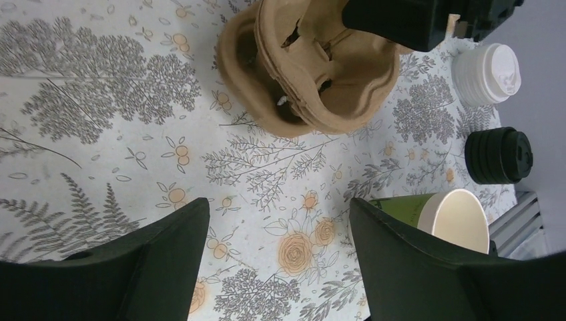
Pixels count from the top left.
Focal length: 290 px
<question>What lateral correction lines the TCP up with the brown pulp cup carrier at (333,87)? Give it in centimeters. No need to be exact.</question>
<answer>right: 4 cm</answer>
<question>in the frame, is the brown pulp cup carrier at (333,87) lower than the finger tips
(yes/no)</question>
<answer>no</answer>
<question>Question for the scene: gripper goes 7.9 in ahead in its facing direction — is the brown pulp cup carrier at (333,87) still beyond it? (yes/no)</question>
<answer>no</answer>
